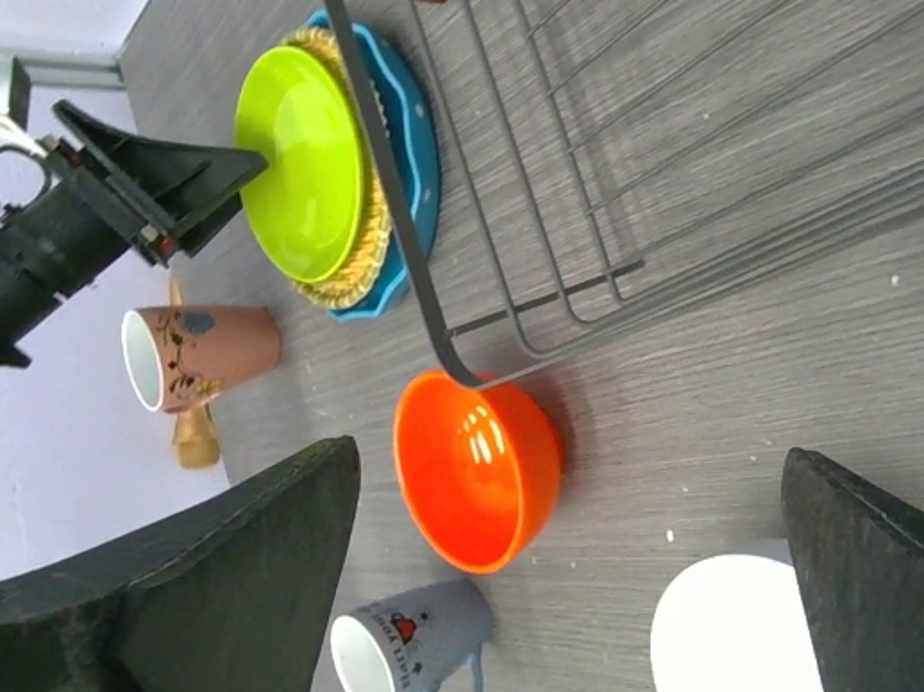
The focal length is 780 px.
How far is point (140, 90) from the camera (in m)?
0.771
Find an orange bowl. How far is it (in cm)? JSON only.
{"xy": [478, 438], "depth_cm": 44.8}
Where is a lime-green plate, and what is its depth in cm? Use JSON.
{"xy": [294, 120], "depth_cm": 51.6}
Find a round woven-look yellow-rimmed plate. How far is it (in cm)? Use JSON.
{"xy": [336, 294], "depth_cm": 51.7}
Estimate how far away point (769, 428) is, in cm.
34.2
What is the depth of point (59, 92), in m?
0.814
